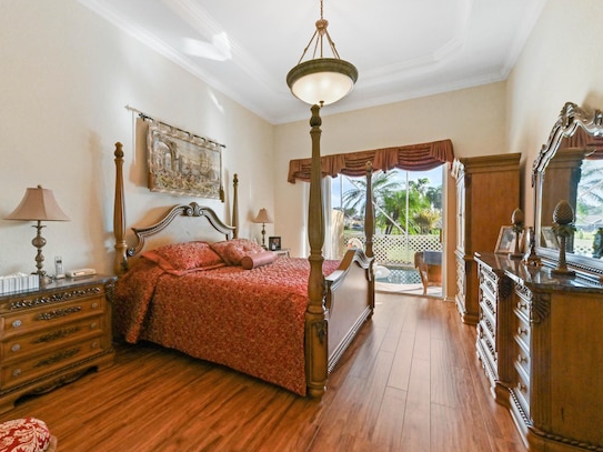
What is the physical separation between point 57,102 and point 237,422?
2.76 meters

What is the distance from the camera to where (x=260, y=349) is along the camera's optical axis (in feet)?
6.47

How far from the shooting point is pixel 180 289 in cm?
230

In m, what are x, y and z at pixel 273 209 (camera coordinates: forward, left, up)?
(5.29, 0.55, 0.32)

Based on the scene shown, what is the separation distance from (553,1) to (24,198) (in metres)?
4.29

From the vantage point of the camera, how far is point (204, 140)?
11.9 ft

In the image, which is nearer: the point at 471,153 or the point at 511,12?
the point at 511,12

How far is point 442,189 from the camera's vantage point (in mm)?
4315

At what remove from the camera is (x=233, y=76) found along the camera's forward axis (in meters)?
3.73

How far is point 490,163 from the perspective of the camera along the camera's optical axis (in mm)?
3210

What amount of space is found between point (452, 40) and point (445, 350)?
10.9 feet

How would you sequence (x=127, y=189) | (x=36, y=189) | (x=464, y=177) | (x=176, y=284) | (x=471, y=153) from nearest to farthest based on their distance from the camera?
(x=36, y=189)
(x=176, y=284)
(x=127, y=189)
(x=464, y=177)
(x=471, y=153)

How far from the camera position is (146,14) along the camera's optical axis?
262 centimetres

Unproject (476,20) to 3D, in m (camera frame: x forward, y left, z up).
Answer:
(2.86, -1.71, 2.01)

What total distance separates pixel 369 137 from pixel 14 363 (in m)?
4.70

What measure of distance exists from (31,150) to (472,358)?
3.93m

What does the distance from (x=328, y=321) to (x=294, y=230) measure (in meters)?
3.29

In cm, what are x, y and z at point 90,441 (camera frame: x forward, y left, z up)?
(141, 113, -115)

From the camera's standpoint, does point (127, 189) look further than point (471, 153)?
No

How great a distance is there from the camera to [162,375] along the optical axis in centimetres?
207

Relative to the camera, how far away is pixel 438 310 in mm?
3721

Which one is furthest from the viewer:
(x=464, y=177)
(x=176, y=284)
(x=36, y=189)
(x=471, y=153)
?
(x=471, y=153)
